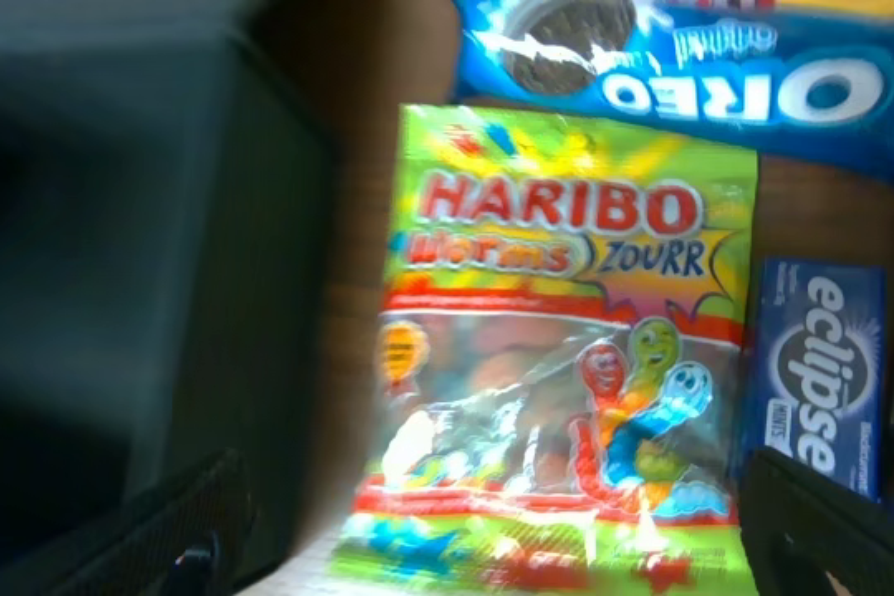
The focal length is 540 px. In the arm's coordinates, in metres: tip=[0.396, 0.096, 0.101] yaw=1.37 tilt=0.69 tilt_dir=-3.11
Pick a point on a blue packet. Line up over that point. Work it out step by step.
Blue packet: at (826, 88)
Spot straight below the gripper: (534, 461)
Offset right in the picture ≈ 0.099 m
Offset up in the picture ≈ 0.119 m
Picture right, in the arm's axes = (cos(yaw), sin(yaw)) = (cos(1.37), sin(1.37)) = (0.199, 0.980)
Picture up, in the arm's axes = (-sin(yaw), cos(yaw)) = (-0.980, 0.199)
Move = offset right × picture right + offset up × picture up = 0.099 × (0.199, 0.980) + 0.119 × (-0.980, 0.199) = (-0.097, 0.121) m
New position = tip + move = (0.396, 0.096) + (-0.097, 0.121) = (0.299, 0.217) m
Distance to move = √((-0.097)² + 0.121²) = 0.155 m
Lined up before moving (within 0.02 m)? 0.155 ≥ 0.02, so no
